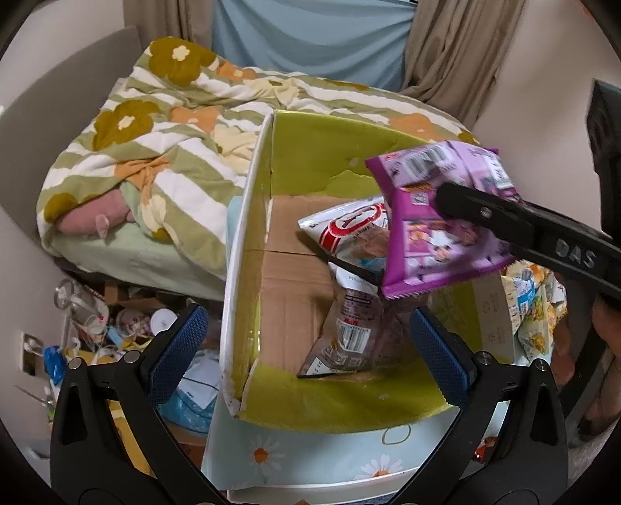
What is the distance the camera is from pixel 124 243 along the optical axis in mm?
504

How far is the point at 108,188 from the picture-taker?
45.6 centimetres

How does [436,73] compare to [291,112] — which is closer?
[291,112]

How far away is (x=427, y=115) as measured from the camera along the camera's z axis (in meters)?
0.96

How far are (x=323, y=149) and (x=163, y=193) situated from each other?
0.42 m

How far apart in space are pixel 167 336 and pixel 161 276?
2.068ft

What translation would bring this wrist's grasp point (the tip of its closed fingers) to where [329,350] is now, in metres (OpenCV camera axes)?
(0.019, 0.068, 0.071)

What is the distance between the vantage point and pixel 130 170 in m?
0.50

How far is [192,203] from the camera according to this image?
1.633 feet

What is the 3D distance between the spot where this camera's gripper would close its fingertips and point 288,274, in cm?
15.7

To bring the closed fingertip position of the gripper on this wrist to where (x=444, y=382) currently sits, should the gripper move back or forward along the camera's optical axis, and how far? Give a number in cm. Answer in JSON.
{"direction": "back", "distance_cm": 6.2}

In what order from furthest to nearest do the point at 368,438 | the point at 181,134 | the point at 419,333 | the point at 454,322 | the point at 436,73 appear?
the point at 436,73 > the point at 181,134 > the point at 454,322 > the point at 368,438 > the point at 419,333

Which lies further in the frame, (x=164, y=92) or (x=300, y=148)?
(x=164, y=92)

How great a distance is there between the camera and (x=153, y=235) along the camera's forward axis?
0.50 metres

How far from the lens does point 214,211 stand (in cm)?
50.8

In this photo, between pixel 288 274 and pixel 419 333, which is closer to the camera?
pixel 419 333

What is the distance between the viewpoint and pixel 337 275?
0.664 ft

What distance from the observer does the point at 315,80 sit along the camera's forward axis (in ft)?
3.13

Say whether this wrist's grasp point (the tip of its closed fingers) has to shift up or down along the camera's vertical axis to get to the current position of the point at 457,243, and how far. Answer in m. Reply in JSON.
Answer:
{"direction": "up", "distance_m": 0.031}

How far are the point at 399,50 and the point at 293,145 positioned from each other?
1.42 metres

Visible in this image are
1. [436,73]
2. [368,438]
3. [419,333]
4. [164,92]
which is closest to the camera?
[419,333]

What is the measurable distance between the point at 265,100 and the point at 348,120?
2.309ft

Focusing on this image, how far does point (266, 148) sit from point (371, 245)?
0.15 meters

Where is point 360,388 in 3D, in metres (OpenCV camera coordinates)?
(0.052, 0.151, 0.201)

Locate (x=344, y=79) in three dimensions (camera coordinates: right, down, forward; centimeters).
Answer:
(22.7, -103.0, 128.9)

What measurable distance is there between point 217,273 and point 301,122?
0.36m

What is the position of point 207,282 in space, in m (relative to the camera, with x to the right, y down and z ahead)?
(-0.268, 0.116, 0.584)
